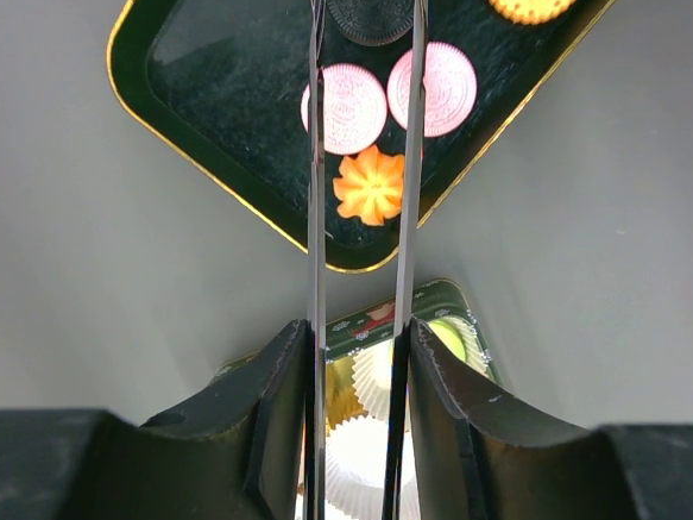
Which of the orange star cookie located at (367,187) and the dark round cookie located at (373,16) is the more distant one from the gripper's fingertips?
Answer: The dark round cookie
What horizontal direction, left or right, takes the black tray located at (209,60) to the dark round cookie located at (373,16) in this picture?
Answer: Right
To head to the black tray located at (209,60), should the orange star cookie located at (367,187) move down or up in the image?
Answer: Up
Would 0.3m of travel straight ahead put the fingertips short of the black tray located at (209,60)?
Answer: Nope
